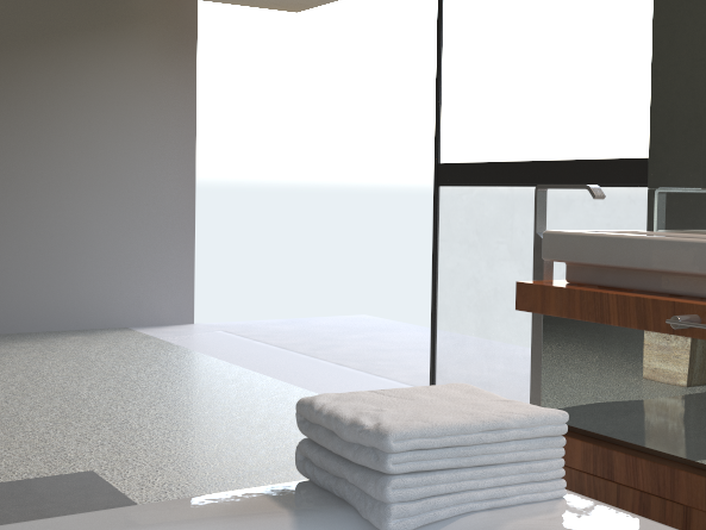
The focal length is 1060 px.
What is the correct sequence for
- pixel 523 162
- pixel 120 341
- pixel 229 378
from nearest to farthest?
pixel 523 162, pixel 229 378, pixel 120 341

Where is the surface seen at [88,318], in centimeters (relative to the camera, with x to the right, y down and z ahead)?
(-179, 36, 734)

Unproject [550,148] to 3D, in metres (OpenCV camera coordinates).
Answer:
(1.16, -0.69, 6.14)

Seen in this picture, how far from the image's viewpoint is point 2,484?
11.4 feet

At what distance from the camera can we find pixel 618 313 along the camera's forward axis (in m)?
2.65

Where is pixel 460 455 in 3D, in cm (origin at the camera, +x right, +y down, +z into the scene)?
(15, 26, 146)

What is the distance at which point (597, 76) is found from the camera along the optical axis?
5.88 metres

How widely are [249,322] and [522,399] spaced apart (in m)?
2.58

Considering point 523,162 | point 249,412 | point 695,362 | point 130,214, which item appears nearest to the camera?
point 695,362

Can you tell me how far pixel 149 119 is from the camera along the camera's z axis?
7456 mm

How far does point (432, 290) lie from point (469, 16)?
10.1ft

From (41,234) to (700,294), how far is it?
5448 millimetres

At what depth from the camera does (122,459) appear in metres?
3.81

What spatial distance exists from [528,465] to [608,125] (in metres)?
4.57

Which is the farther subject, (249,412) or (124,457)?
(249,412)

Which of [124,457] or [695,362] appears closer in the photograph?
[695,362]

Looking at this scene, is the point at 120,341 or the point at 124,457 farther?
the point at 120,341

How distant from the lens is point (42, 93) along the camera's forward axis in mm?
7083

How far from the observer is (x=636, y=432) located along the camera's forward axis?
8.76 ft

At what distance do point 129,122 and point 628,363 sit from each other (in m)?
5.35

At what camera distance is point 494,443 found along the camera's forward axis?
149 centimetres

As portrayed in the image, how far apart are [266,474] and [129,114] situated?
14.2 ft

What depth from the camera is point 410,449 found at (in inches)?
55.8
